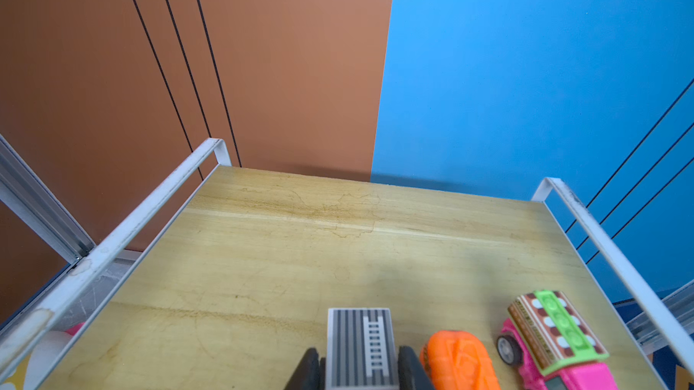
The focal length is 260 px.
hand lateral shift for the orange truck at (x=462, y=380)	right 1.4 in
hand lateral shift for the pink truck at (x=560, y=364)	right 3.2 in
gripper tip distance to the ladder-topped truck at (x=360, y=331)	0.4 in
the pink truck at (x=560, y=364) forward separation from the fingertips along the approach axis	0.2 in
